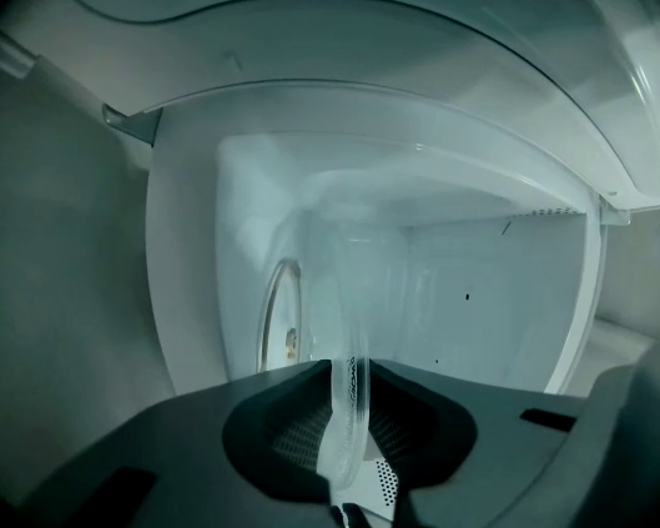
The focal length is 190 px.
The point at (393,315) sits 30 cm from the camera.
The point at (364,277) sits 29 cm from the camera.
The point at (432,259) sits 23 cm from the camera.
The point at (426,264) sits 24 cm from the camera.
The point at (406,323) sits 29 cm from the camera.
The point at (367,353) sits 30 cm from the camera.
